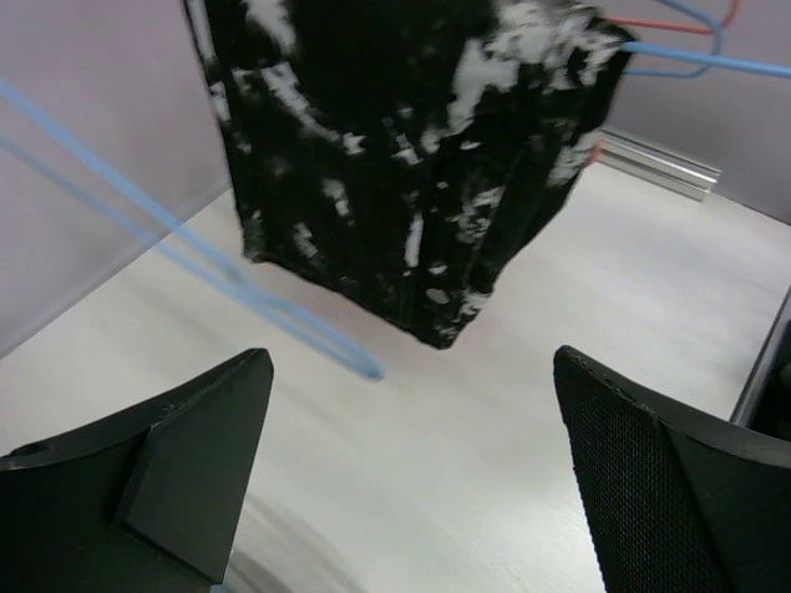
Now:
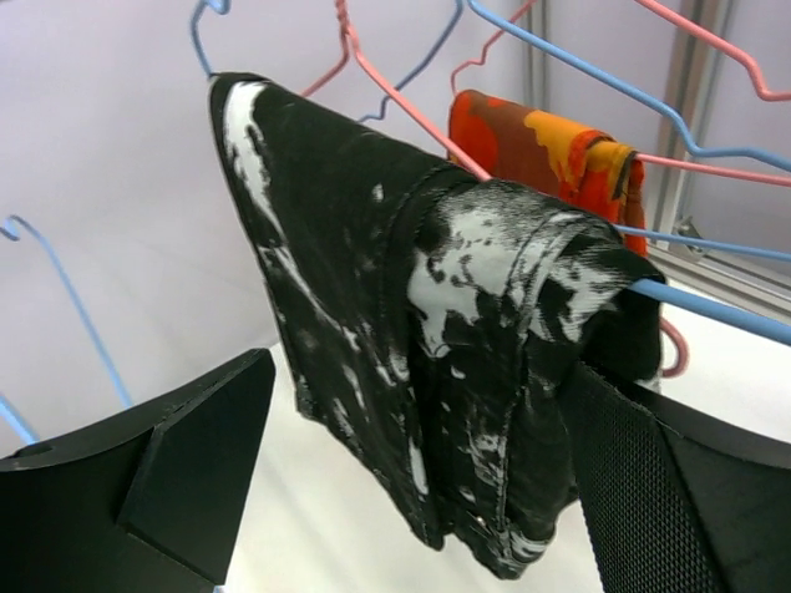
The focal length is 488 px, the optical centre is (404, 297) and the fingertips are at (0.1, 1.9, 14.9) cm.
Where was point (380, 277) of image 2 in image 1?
[439, 60]
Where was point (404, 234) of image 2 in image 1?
[468, 22]
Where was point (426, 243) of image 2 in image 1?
[479, 31]
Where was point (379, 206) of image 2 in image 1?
[440, 2]
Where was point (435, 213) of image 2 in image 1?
[487, 7]
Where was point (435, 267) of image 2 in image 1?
[488, 47]
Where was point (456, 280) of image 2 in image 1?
[503, 56]
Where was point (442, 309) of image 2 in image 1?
[480, 85]
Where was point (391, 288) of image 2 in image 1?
[444, 69]
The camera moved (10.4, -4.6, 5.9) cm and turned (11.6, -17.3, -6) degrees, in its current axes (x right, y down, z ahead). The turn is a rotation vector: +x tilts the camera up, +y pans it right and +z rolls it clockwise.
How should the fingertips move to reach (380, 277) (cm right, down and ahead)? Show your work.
Same point in image 1: (439, 60)
Lens distortion: small
Corrected for the turn = (439, 60) rotated by (-11.6, 17.3, 6) degrees = (607, 173)
Disparity in x = 607 − 380 = 227 px
Pixels from centre = 607 − 404 = 203 px
Depth = (focal length × move right − pixels from centre × move ahead) ÷ disparity = (488 × 10.4 − 203 × 5.9) ÷ 227 = (5075.2 − 1197.7) ÷ 227 = 3877.5 ÷ 227 = 17.1 cm
Right of the camera = (x − centre x) × depth ÷ focal length = (380 − 404) × 17.1 ÷ 488 = -0.8 cm
Down from the camera = (y − centre y) × depth ÷ focal length = (277 − 297) × 17.1 ÷ 488 = -0.7 cm
From the fingertips = (right, down, depth) − fingertips = (-0.8, -0.7, 17.1) − (0.1, 1.9, 14.9) = (-0.9, -2.6, 2.2) cm
Would the fingertips close on that exact spot? no
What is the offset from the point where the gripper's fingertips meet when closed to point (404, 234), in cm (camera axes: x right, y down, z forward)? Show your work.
Same point in image 1: (468, 22)
Lens distortion: small
Corrected for the turn = (468, 22) rotated by (-11.6, 17.3, 6) degrees = (641, 137)
Disparity in x = 641 − 404 = 237 px
Pixels from centre = 641 − 404 = 237 px
Depth = (focal length × move right − pixels from centre × move ahead) ÷ disparity = (488 × 10.4 − 237 × 5.9) ÷ 237 = (5075.2 − 1398.3) ÷ 237 = 3676.9 ÷ 237 = 15.5 cm
Right of the camera = (x − centre x) × depth ÷ focal length = (404 − 404) × 15.5 ÷ 488 = 0.0 cm
Down from the camera = (y − centre y) × depth ÷ focal length = (234 − 297) × 15.5 ÷ 488 = -2.0 cm
From the fingertips = (right, down, depth) − fingertips = (0.0, -2.0, 15.5) − (0.1, 1.9, 14.9) = (-0.1, -3.9, 0.6) cm
Would the fingertips close on that exact spot? no
